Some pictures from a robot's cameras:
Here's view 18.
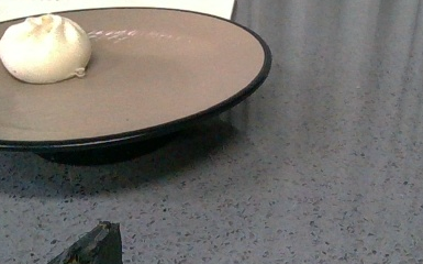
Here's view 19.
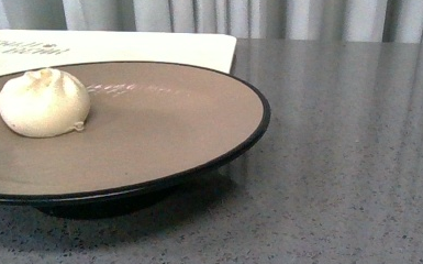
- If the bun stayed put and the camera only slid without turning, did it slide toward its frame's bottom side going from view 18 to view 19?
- No
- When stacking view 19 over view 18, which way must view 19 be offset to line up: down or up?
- Up
